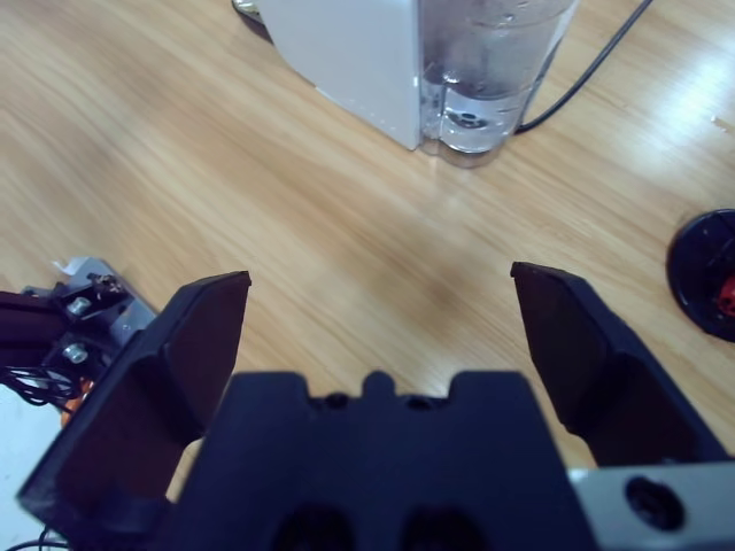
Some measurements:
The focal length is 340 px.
Depth of the point at [26, 202] from the viewer?
1: 0.365 metres
2: 0.257 metres
1
Estimate depth: the point at [659, 528].
1: 0.077 metres
2: 0.043 metres
2
What's the z-distance of the point at [651, 106] from the camera?
1: 0.201 metres
2: 0.088 metres
3: 0.304 metres
4: 0.133 metres
3
Does the point at [683, 141] appear deeper in the image than the point at [388, 408]?
1: No
2: Yes
2
